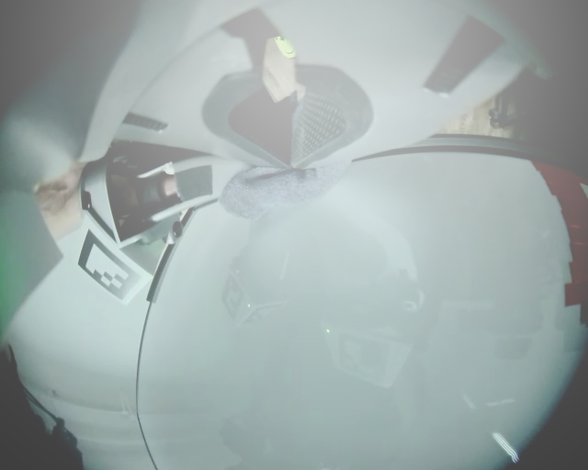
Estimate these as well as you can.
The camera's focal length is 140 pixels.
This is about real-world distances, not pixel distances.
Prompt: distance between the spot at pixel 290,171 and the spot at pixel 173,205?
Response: 9.1 cm.

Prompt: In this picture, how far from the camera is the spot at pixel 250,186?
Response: 10.7 cm.

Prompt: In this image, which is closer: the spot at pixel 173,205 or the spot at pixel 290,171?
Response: The spot at pixel 173,205.

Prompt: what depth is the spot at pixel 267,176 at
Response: 10.9 cm.

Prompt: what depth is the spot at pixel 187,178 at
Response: 7.0 cm.

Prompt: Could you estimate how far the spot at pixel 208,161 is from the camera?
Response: 7.4 cm.

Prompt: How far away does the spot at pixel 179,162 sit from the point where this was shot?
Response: 6.4 cm.

